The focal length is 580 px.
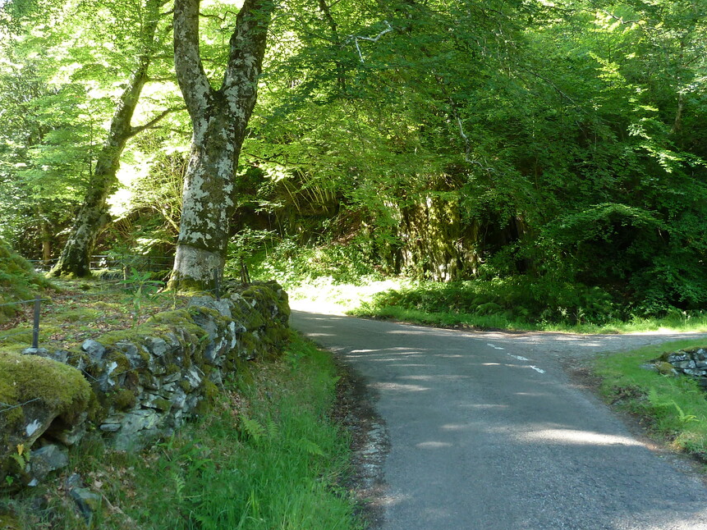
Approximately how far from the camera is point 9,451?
359 cm

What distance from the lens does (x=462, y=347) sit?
40.5 ft

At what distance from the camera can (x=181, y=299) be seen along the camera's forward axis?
8.05 m

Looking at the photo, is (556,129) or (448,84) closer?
(448,84)

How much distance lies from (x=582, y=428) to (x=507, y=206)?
994cm

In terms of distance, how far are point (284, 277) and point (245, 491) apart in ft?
66.4

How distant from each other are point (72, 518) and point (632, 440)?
589cm

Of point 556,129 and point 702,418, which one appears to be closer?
point 702,418

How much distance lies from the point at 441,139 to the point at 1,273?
33.1ft

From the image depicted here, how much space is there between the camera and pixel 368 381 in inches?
390

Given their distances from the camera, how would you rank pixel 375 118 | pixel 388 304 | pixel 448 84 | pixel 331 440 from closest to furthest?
pixel 331 440 < pixel 448 84 < pixel 375 118 < pixel 388 304

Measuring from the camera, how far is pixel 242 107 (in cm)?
972

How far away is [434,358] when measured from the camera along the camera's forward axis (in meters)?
11.2

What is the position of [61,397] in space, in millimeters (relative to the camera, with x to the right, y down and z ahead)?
(-1984, 900, 3999)

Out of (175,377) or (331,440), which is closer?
(175,377)

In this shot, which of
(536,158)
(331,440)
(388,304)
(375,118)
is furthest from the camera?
(388,304)

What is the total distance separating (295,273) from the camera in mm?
25232

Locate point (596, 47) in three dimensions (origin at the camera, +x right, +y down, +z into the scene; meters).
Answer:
(6.99, -6.25, 16.63)

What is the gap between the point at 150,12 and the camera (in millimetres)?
12472

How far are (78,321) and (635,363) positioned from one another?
911cm

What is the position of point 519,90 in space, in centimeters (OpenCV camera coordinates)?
(258, -271, 900)

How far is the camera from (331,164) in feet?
45.0

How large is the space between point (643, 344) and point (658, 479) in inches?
288
